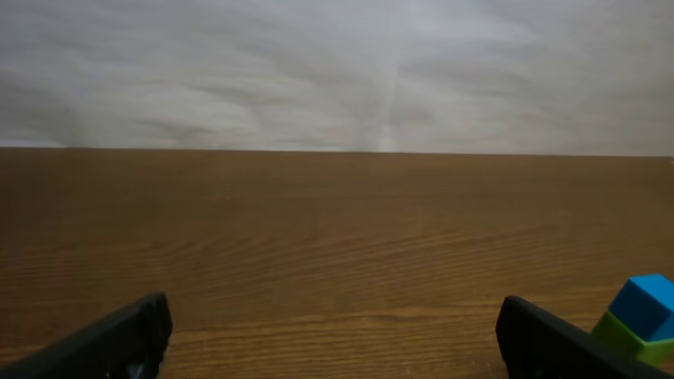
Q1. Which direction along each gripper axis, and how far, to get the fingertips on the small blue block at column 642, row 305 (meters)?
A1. right by 0.195 m, down by 0.090 m and forward by 0.104 m

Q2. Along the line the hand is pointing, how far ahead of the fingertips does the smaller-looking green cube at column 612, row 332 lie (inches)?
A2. ~4.1 in

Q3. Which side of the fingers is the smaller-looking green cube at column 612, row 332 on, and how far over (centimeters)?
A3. right by 18.5 cm

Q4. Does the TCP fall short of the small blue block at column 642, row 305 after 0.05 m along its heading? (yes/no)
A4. yes

